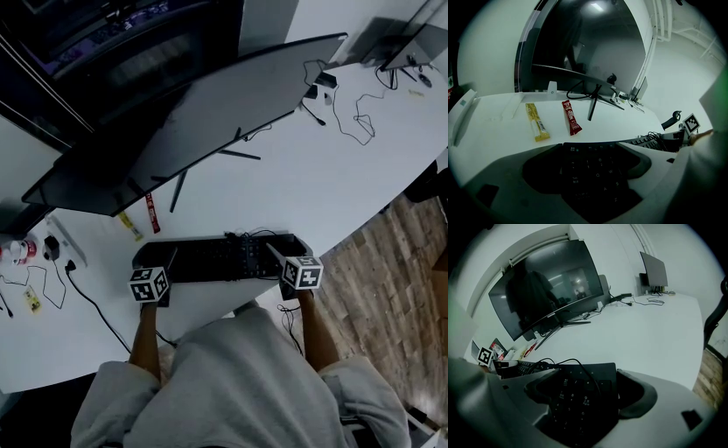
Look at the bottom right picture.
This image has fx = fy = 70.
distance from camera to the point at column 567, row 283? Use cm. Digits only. 25.3
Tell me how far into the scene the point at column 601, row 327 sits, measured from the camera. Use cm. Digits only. 24.7
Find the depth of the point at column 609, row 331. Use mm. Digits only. 206
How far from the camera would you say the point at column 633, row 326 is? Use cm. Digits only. 18.4
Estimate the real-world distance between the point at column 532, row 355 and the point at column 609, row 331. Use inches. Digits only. 13.8
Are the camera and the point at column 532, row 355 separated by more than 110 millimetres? yes
